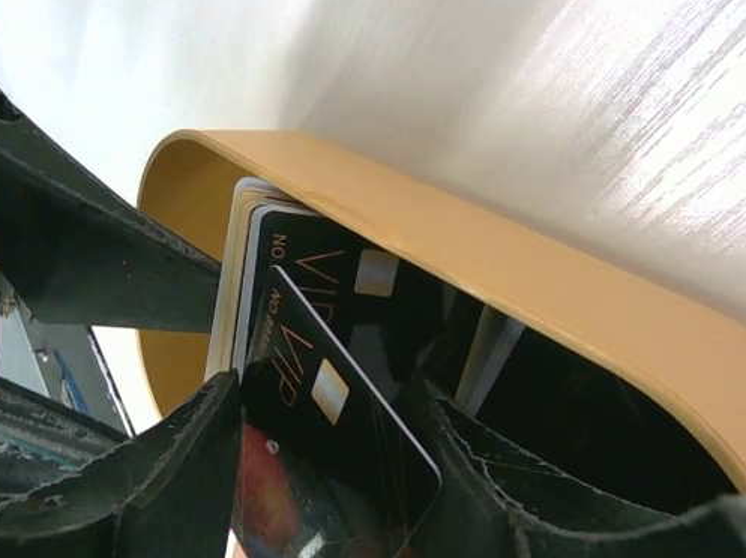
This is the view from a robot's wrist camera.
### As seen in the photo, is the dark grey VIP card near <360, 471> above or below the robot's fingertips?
below

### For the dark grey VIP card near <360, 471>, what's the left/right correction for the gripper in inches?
right by 0.3

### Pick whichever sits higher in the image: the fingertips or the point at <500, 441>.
the fingertips

